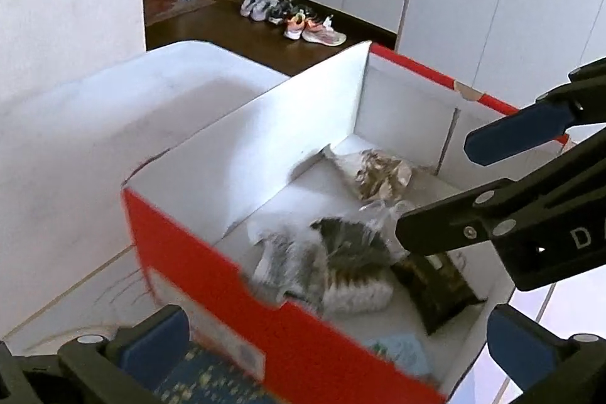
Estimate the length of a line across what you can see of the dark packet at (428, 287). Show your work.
Physical span: about 4.1 cm
Endpoints: (411, 299), (457, 268)
Apparent span = sqrt((457 - 411)^2 + (299 - 268)^2) = 55 px
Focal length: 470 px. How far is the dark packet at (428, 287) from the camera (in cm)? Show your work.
Depth = focal length * physical span / apparent span = 470 * 4.1 / 55 = 35.0 cm
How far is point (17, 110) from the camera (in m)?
0.460
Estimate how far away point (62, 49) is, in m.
1.034
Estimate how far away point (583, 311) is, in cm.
37.3
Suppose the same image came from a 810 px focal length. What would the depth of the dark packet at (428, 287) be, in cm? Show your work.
Depth = focal length * physical span / apparent span = 810 * 4.1 / 55 = 60.4 cm
